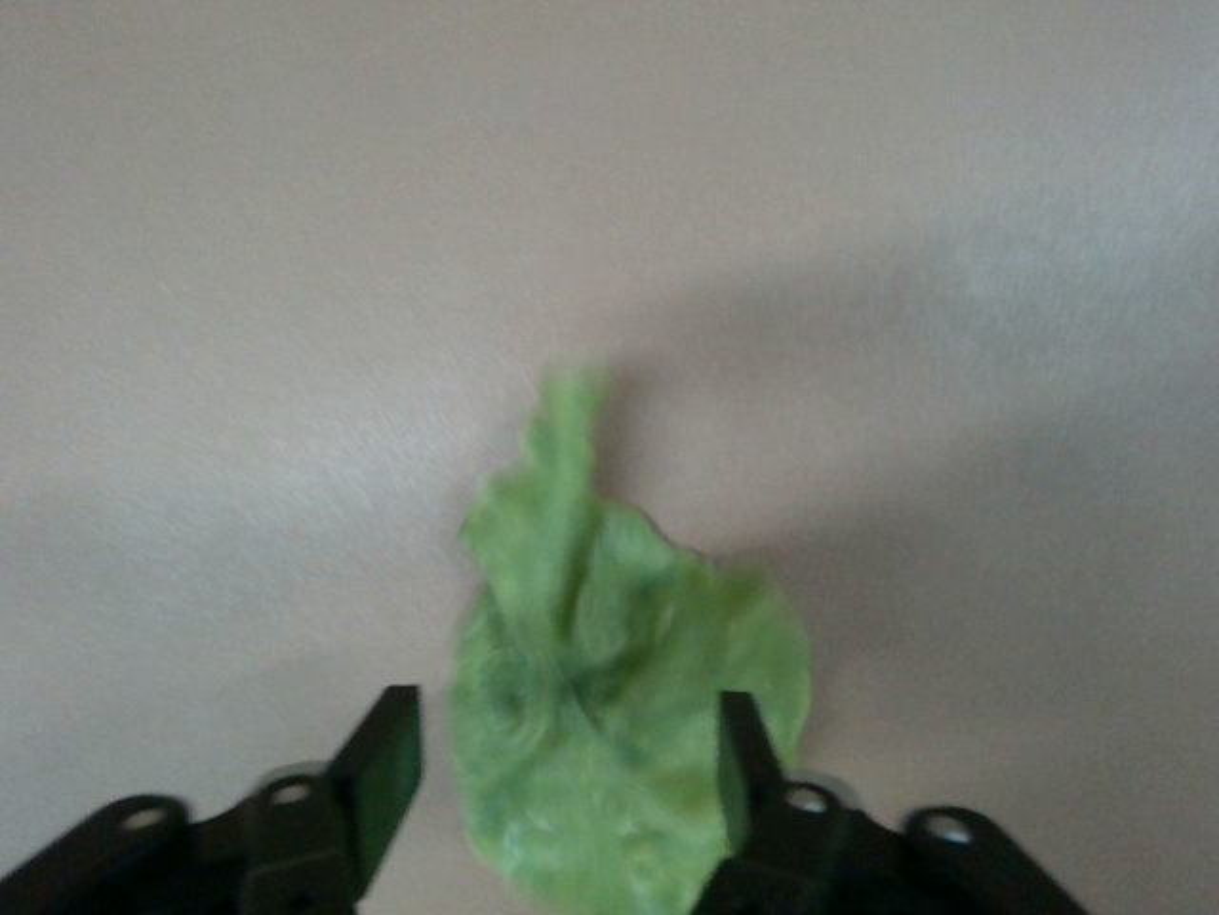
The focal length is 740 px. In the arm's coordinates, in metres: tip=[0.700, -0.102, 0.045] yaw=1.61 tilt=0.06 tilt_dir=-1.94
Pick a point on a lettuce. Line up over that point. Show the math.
Lettuce: pixel (602, 637)
Where the gripper would land: (585, 684)
Gap right in the image ≈ 0.006 m
Gap up in the image ≈ 0.013 m
Image right, in the arm's axes = (cos(yaw), sin(yaw)) = (cos(1.61), sin(1.61)) = (-0.039, 0.999)
Image up, in the arm's axes = (-sin(yaw), cos(yaw)) = (-0.999, -0.039)
Move = gap right × image right + gap up × image up = 0.006 × (-0.039, 0.999) + 0.013 × (-0.999, -0.039) = (-0.013, 0.005) m
New position = tip + move = (0.700, -0.102) + (-0.013, 0.005) = (0.687, -0.097) m
Distance to move = √((-0.013)² + 0.005²) = 0.014 m
Lined up already (within 0.02 m)? 0.014 < 0.02, so yes
